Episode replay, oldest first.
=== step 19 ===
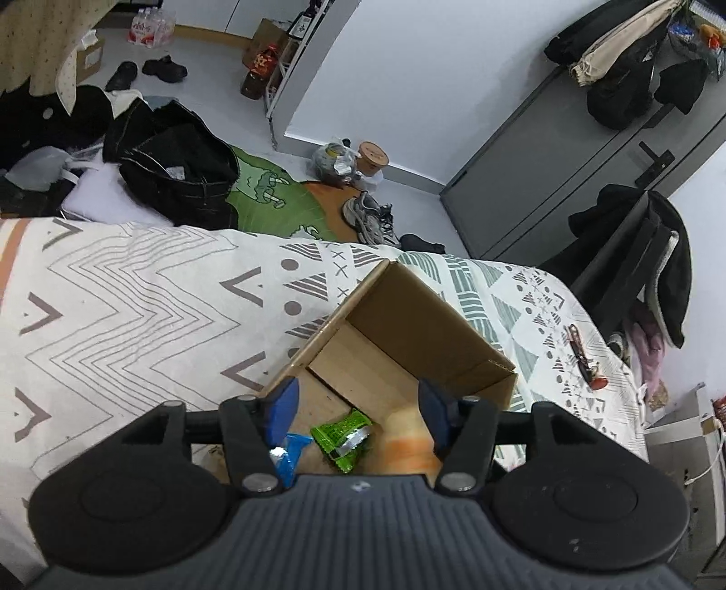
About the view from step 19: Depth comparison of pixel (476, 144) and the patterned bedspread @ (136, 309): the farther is pixel (476, 144).
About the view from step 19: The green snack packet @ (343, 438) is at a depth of 24 centimetres.
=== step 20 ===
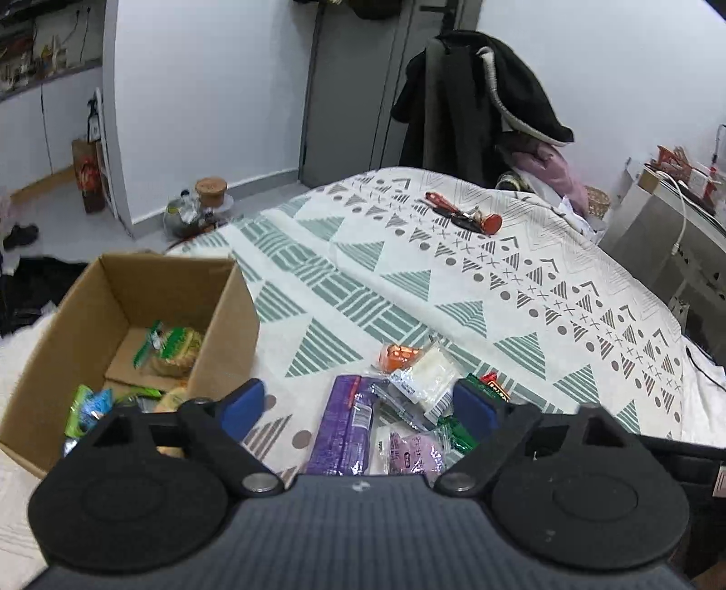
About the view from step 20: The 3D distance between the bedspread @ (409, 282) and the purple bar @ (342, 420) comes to 22 centimetres.
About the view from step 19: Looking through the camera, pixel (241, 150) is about 110 centimetres away.
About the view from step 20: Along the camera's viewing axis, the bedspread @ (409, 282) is 42 centimetres out.
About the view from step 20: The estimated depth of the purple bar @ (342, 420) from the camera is 25 centimetres.
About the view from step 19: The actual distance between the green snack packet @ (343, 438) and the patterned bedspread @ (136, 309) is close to 19 centimetres.
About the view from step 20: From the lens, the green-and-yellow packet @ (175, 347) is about 26 centimetres away.
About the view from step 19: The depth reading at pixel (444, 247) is 136 centimetres.
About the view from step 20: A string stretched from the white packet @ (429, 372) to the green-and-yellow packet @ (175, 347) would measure 22 centimetres.
